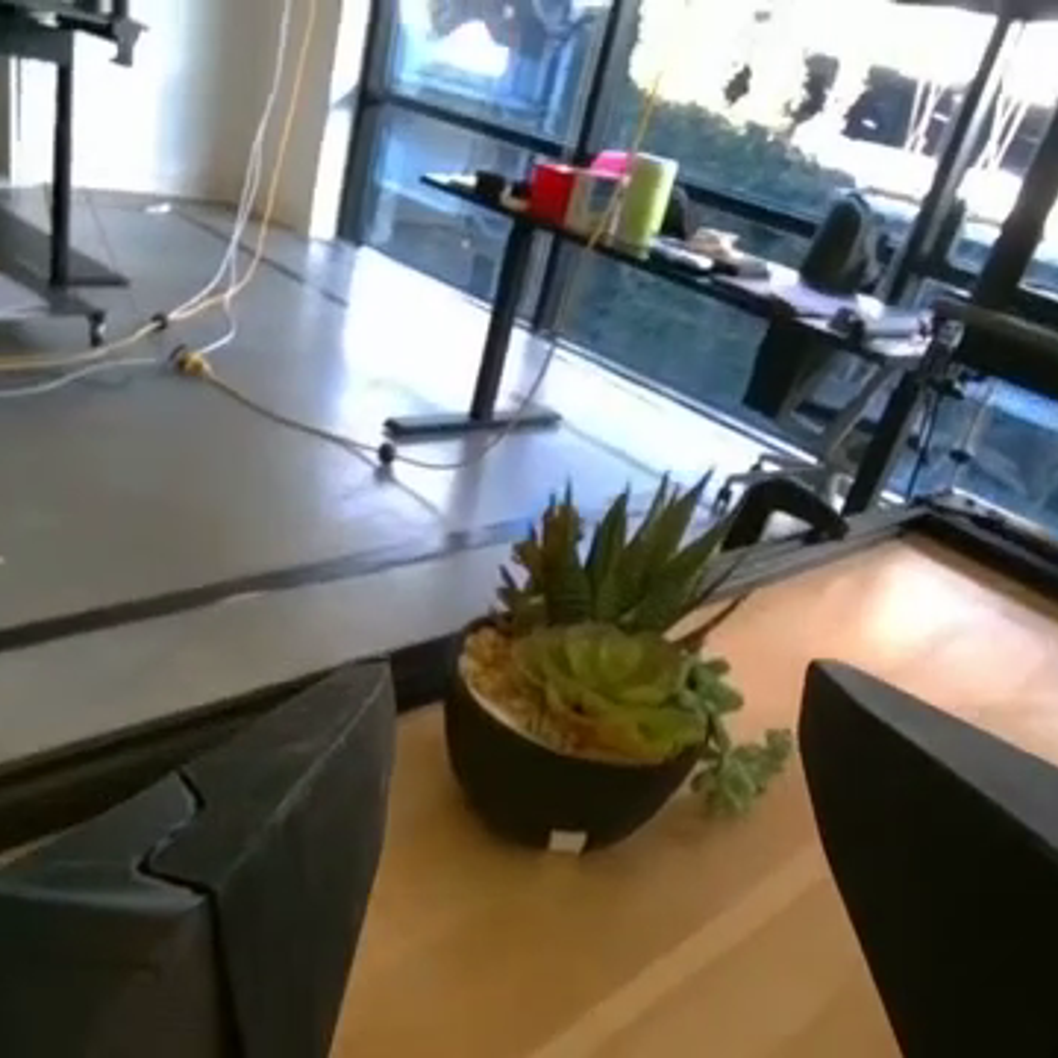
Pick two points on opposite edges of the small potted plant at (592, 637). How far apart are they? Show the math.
Actual span ≈ 12.9 cm
Edge pixels: (558, 497), (638, 823)
Apparent span = sqrt((638 - 558)^2 + (823 - 497)^2) = 336 px
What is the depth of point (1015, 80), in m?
3.01
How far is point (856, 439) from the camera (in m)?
2.76
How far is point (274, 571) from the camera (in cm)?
212.9
